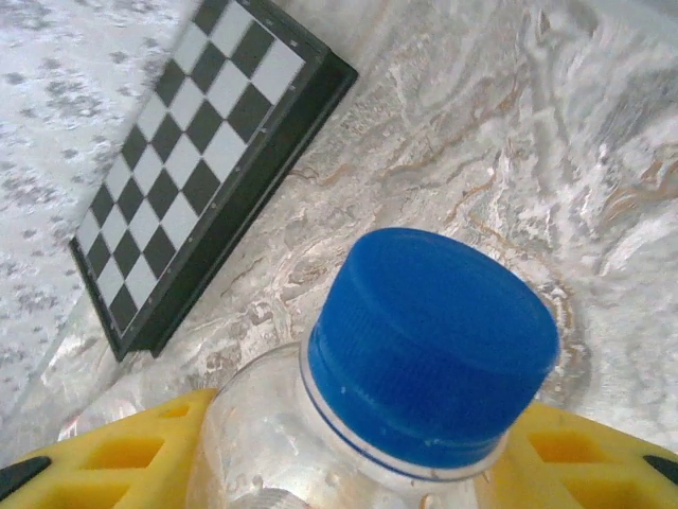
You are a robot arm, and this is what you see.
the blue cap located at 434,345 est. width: 2.8 centimetres
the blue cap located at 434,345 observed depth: 4.7 centimetres
